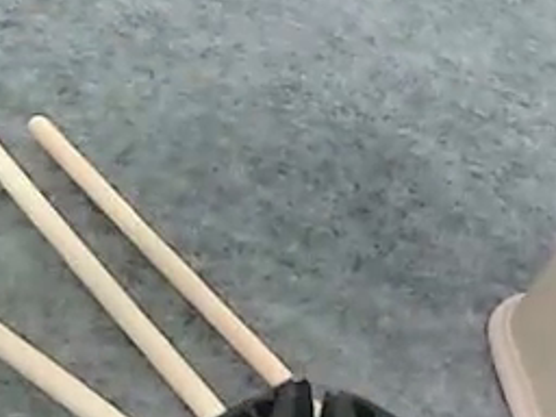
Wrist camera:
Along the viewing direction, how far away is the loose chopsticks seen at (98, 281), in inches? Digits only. 9.2
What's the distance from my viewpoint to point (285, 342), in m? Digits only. 0.237
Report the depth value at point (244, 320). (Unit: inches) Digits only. 9.4
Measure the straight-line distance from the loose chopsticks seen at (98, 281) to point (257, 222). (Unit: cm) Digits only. 4.6
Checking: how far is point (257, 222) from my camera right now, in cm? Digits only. 26.0
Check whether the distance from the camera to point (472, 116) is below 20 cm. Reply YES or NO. NO.
